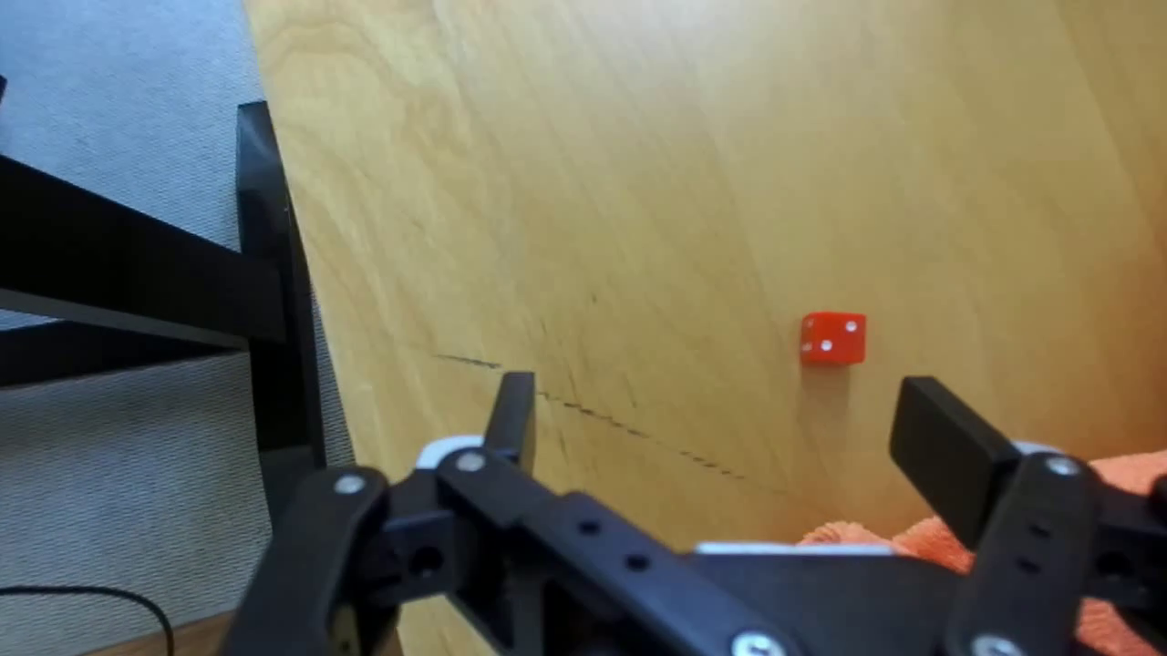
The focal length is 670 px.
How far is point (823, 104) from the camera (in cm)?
22.4
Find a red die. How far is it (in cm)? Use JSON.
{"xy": [832, 344], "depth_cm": 19.9}
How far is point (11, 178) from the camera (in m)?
0.48
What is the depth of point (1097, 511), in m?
0.10
